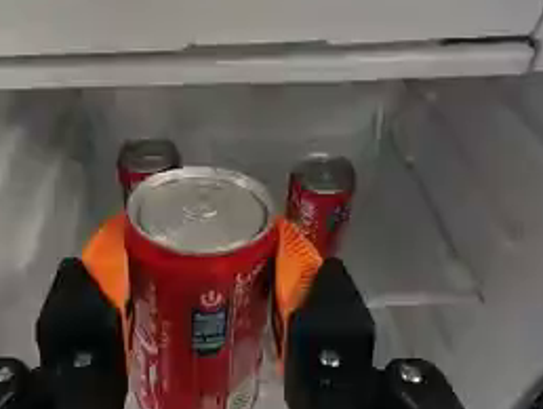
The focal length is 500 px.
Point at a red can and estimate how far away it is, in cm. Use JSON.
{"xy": [320, 190], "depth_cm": 42.5}
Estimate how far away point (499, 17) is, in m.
0.28
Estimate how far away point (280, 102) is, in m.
0.64
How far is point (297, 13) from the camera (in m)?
0.28
